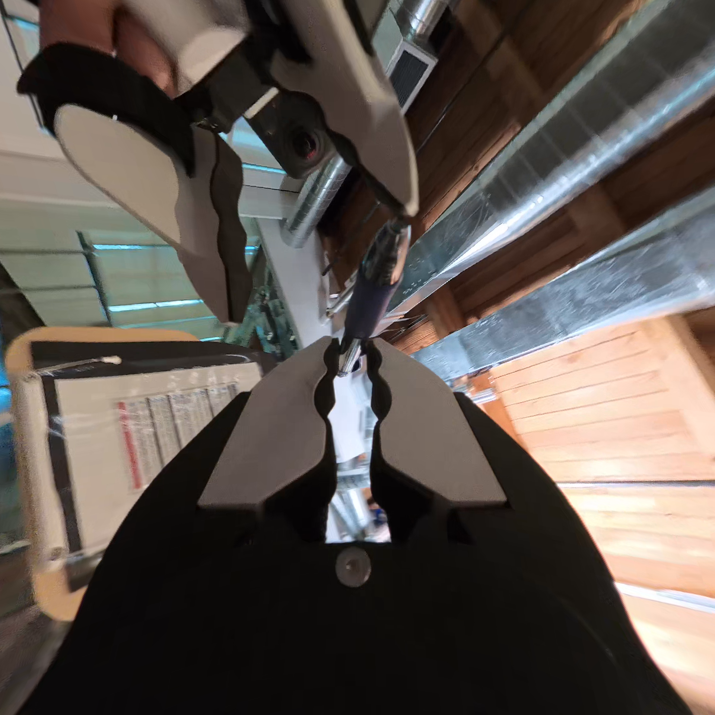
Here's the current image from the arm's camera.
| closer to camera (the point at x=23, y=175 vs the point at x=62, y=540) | point at x=62, y=540 |
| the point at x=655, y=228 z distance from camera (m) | 1.29 |
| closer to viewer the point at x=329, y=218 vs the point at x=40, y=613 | point at x=40, y=613 |
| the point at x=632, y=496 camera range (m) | 2.05 |
